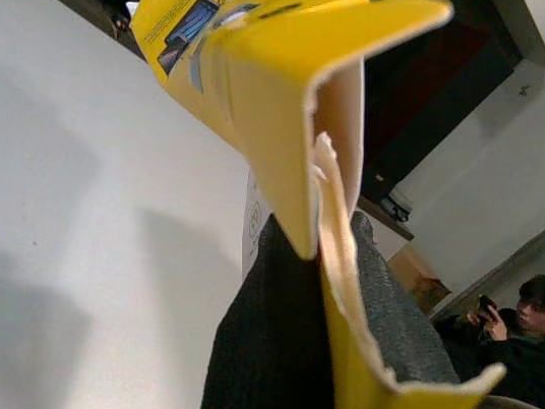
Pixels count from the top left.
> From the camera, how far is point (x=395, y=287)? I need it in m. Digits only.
0.068
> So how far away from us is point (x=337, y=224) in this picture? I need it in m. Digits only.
0.069
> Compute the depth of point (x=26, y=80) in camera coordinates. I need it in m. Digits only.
0.372
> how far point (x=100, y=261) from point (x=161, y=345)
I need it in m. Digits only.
0.069
